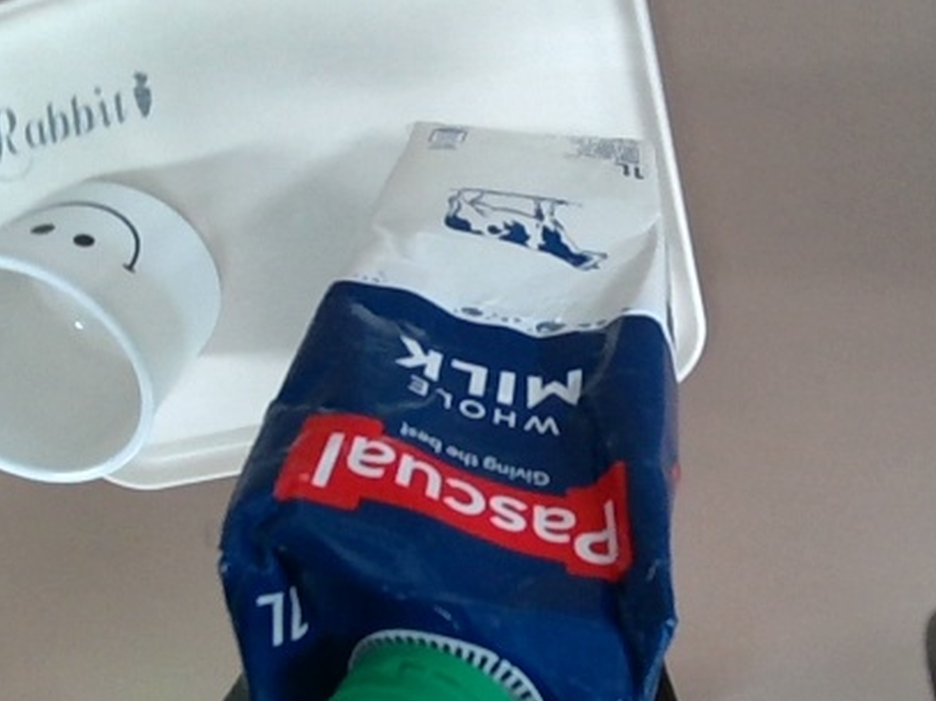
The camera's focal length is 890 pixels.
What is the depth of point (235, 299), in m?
0.386
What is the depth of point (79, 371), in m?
0.360
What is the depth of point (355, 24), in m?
0.322
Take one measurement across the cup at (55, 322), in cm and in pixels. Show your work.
True size ≈ 9.3 cm
Edge pixels: (9, 226), (125, 465)
Size in pixels = √((125 - 9)² + (465 - 226)²) = 266 px
